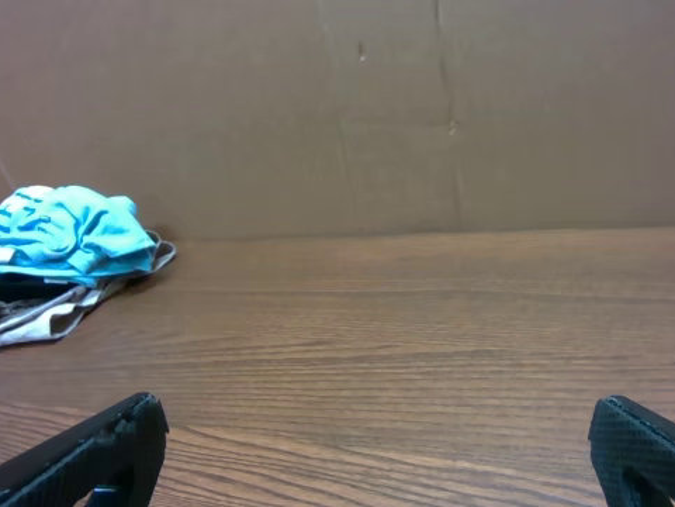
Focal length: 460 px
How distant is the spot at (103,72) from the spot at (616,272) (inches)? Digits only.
29.7
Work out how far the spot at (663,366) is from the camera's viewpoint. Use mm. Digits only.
328
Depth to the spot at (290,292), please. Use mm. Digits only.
564
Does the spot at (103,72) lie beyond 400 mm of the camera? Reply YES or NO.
YES
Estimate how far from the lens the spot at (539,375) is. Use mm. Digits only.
351
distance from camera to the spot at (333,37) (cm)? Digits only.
57.7
